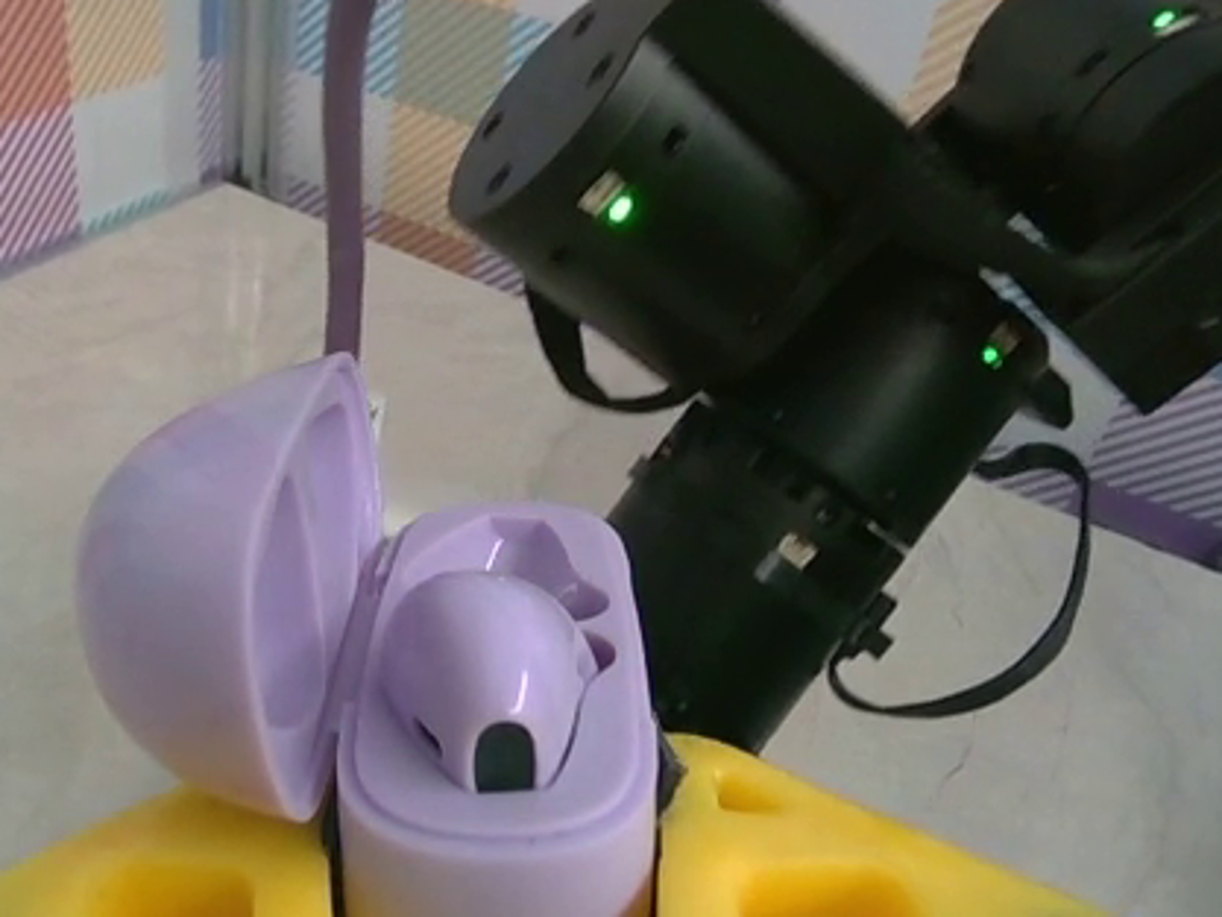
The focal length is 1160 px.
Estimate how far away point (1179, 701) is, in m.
0.533
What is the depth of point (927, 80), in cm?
67.0
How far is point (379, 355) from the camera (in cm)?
69.1
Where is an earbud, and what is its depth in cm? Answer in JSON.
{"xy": [487, 666], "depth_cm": 6.7}
